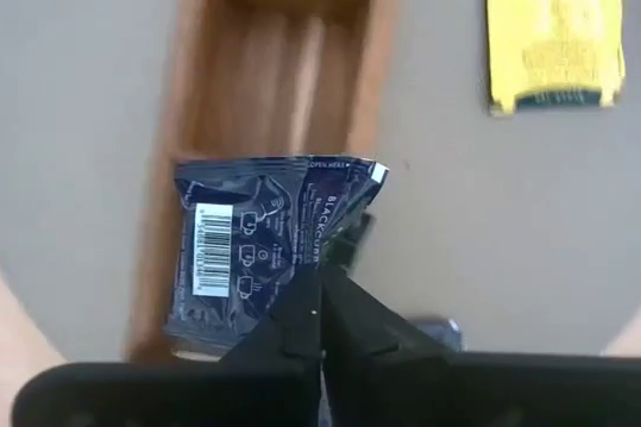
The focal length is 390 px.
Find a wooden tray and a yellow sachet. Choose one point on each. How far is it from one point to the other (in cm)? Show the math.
Wooden tray: pixel (275, 89), depth ≈ 18.3 cm
Yellow sachet: pixel (554, 37), depth ≈ 18.5 cm
Difference across the image ≈ 13.8 cm
Depth difference = 18.5 − 18.3 = 0.2 cm
Distance = √(difference across the image² + depth difference²) = √(13.8² + 0.2²) = 13.8 cm
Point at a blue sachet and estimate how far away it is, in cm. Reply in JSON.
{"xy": [269, 206], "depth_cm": 12.2}
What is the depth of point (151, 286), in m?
0.146
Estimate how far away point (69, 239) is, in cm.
19.1
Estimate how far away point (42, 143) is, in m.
0.188
